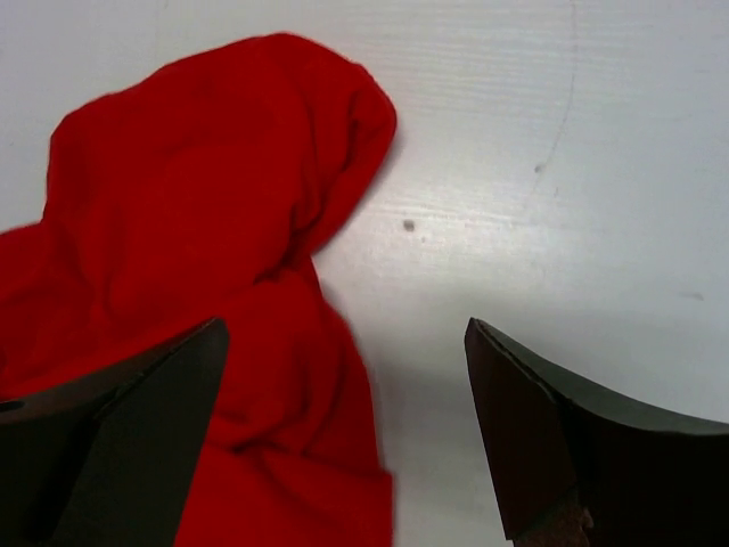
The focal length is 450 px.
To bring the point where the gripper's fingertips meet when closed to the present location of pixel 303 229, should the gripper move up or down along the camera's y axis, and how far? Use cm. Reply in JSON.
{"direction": "up", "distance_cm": 4.4}

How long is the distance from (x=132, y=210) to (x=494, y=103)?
0.689ft

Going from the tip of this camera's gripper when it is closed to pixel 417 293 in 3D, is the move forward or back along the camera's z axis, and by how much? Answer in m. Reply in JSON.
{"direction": "forward", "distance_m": 0.096}

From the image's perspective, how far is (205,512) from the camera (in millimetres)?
232

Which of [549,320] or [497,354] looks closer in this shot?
[497,354]

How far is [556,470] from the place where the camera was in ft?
0.267

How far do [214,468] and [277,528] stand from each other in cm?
4.5

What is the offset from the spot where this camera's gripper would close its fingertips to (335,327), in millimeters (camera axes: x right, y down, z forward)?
(-9, 9, 91)

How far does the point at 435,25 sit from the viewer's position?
0.242 m

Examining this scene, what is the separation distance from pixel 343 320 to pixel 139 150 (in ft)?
0.493

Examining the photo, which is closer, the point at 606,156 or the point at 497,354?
the point at 497,354

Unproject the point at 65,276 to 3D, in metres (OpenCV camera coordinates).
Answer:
(-0.177, -0.002, 0.261)

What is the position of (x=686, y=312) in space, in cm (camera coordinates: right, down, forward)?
(15.8, 1.6, 21.7)

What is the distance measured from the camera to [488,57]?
0.775ft

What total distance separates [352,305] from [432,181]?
0.082 m

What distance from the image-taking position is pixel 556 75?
22.9cm

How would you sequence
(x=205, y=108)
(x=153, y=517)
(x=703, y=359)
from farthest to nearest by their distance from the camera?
1. (x=205, y=108)
2. (x=703, y=359)
3. (x=153, y=517)

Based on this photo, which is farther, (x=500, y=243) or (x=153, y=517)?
(x=500, y=243)

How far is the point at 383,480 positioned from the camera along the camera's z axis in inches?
9.44

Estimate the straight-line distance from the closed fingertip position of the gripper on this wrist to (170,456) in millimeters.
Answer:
65

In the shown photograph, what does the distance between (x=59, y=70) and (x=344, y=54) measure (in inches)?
7.80

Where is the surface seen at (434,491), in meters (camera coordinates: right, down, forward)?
(0.038, 0.116, 0.243)

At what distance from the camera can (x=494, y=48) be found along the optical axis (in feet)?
0.773

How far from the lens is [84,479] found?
74 millimetres

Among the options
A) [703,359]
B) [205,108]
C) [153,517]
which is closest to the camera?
[153,517]

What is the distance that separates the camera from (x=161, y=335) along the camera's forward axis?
0.236m

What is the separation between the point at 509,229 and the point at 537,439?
0.161m
